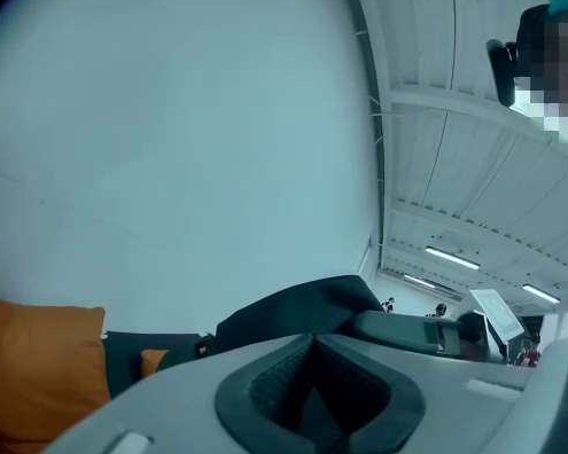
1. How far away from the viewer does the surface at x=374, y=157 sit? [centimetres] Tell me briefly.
The surface at x=374, y=157 lies at roughly 188.7 centimetres from the camera.
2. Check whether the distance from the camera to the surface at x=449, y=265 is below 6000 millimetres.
Yes.
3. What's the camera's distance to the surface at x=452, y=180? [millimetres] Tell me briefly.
The surface at x=452, y=180 has a depth from the camera of 1552 millimetres.
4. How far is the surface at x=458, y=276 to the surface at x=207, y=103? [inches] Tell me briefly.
The distance of the surface at x=458, y=276 from the surface at x=207, y=103 is about 228.2 inches.
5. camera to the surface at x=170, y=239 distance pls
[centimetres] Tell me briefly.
Measured from the camera, the surface at x=170, y=239 is 49.2 centimetres away.
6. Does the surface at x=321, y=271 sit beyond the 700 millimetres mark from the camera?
Yes.
